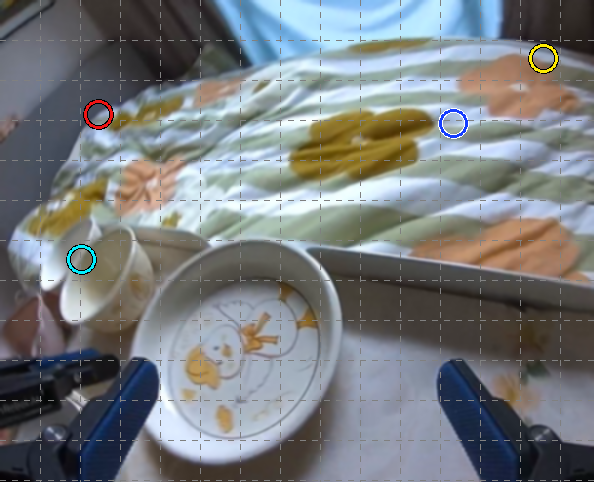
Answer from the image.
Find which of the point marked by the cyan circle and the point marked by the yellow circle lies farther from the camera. the point marked by the yellow circle
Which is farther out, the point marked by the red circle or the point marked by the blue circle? the point marked by the red circle
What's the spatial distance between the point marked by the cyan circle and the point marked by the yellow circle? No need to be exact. 105 centimeters
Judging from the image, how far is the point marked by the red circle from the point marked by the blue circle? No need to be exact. 130 centimeters
